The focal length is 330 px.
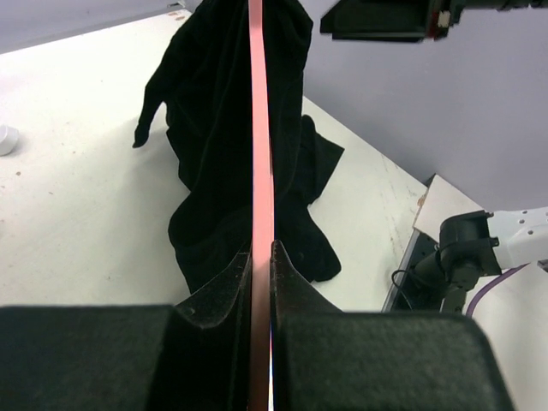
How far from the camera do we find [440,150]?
0.713m

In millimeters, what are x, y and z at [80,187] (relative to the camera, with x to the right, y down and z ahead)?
(-262, -28, 436)

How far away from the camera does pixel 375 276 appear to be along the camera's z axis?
0.531 metres

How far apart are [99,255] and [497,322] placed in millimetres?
629

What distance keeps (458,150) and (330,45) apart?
35.0cm

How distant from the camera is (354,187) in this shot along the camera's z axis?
0.635 m

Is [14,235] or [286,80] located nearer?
[286,80]

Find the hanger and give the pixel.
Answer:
[259,128]

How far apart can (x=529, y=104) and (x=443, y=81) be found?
0.491 ft

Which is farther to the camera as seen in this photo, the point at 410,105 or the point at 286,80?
the point at 410,105

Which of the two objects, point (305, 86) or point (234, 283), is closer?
point (234, 283)

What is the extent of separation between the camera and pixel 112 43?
2.036 ft

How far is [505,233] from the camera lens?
1.357 feet

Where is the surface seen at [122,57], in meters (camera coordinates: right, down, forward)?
(-0.288, -0.277, 0.608)

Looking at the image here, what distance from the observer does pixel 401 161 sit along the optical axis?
77.3 cm

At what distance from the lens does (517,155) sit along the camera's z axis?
0.644m

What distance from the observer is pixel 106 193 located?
1.459 feet

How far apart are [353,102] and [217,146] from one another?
571mm
